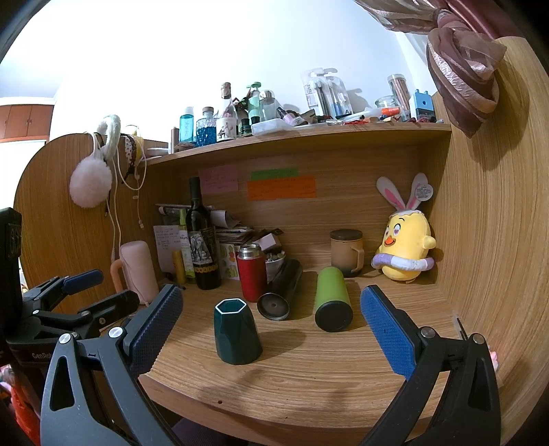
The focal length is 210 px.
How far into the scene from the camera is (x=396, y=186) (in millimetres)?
521

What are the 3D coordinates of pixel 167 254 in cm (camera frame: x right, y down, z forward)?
(-31.5, 8.1, 58.7)

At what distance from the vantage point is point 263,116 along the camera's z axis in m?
0.486

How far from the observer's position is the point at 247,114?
20.56 inches

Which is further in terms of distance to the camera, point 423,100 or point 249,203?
point 249,203

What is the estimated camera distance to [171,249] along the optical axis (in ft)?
1.910

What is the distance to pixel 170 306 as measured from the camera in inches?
3.63

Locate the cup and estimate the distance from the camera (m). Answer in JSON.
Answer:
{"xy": [237, 333], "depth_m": 0.266}

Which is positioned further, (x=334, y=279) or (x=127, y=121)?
(x=127, y=121)

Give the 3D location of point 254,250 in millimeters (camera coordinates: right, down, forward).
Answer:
(-35, 49, 449)

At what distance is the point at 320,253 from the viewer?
2.066 ft

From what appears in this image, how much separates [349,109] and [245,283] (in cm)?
52.0

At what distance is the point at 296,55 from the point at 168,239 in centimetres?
71.9

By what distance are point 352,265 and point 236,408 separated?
0.424m

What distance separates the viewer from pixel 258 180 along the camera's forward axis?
64.0 centimetres

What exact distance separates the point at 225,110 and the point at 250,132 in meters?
0.087

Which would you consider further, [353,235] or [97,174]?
[353,235]

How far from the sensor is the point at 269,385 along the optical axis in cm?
22.7
